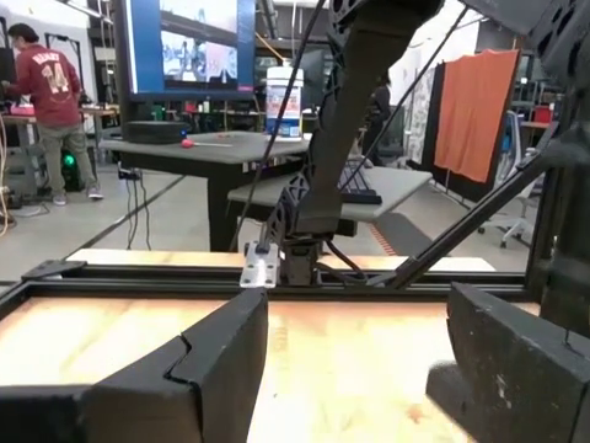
Of the pair the surface at (15, 107) and the surface at (129, 298), the one farther out is the surface at (15, 107).
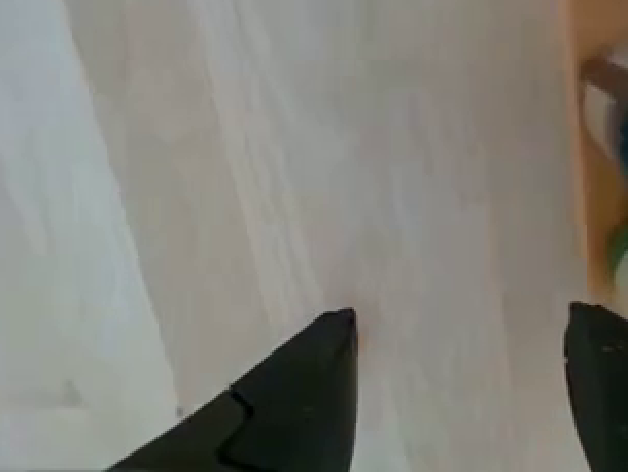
Of the pair the surface at (330, 233) and the surface at (322, 470), the one farther out is the surface at (330, 233).
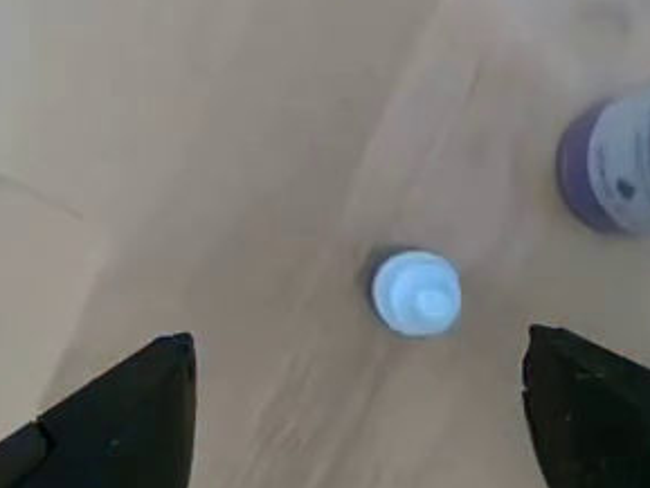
Of the pair the surface at (594, 387) and the surface at (493, 68), the one farther out is the surface at (493, 68).
